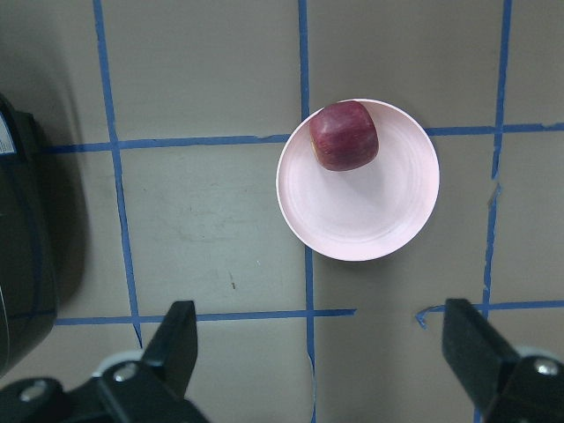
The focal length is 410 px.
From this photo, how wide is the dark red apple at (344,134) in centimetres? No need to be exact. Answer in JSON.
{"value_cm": 7}
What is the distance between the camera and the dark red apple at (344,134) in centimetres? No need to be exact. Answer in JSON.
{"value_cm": 43}
